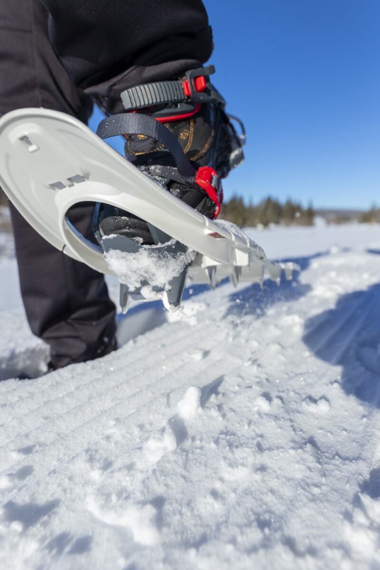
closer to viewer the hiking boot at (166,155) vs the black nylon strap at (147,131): black nylon strap
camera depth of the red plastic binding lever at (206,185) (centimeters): 48.0
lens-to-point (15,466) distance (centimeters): 39.3
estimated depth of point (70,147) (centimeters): 37.6
